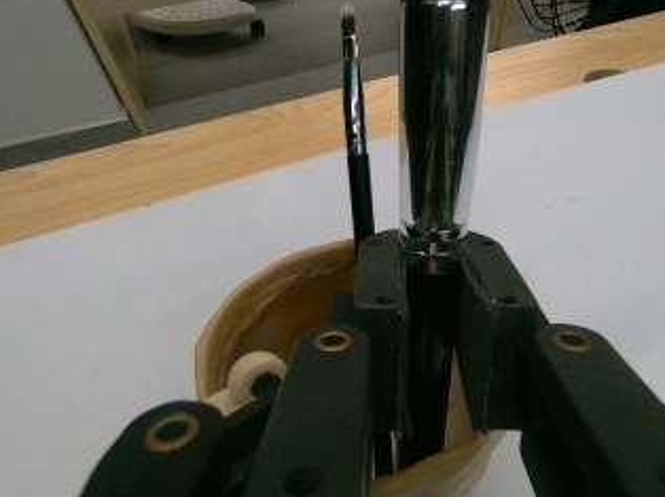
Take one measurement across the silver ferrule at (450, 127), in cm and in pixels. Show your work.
Physical span ≈ 1.5 cm
Opposite edges: (401, 127), (479, 128)
Span in pixels = sqrt((479 - 401)^2 + (128 - 127)^2) = 78 px
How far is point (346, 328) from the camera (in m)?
0.076
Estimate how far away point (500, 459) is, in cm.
16.4
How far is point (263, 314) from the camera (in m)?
0.113
